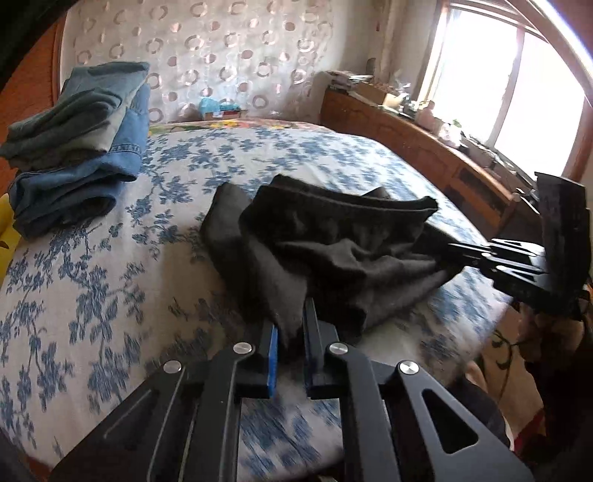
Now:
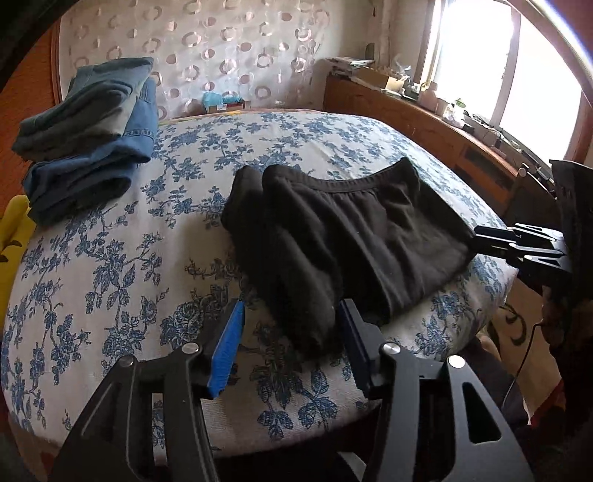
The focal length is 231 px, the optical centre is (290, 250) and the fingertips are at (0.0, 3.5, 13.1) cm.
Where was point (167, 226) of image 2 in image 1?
[151, 257]
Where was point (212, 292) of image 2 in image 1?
[195, 336]
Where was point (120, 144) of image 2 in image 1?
[106, 161]
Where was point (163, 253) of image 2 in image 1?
[146, 285]
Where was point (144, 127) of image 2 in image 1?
[132, 142]
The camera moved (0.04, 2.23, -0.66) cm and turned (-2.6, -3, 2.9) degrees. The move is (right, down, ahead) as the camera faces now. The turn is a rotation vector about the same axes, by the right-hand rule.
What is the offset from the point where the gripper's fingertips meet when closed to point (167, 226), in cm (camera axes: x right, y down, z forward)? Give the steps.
Match in image 1: (151, 257)
Lens distortion: too large to triangulate
Depth by eye ~ 16.7 cm
Right of the camera ~ -10.0 cm
Down from the camera ~ -2.0 cm
Offset = (right, down, depth) - fingertips = (-10.0, -2.0, 16.7) - (0.0, 3.5, 13.1) = (-10.0, -5.5, 3.6) cm
Between the fingers? no
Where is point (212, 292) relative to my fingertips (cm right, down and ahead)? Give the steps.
Match in image 1: (195, 336)
Lens distortion: too large to triangulate
Depth by eye ~ 13.6 cm
Right of the camera ~ -4.9 cm
Down from the camera ~ 2.6 cm
Offset = (right, down, depth) - fingertips = (-4.9, 2.6, 13.6) - (0.0, 3.5, 13.1) = (-4.9, -0.9, 0.5) cm
Between the fingers? maybe
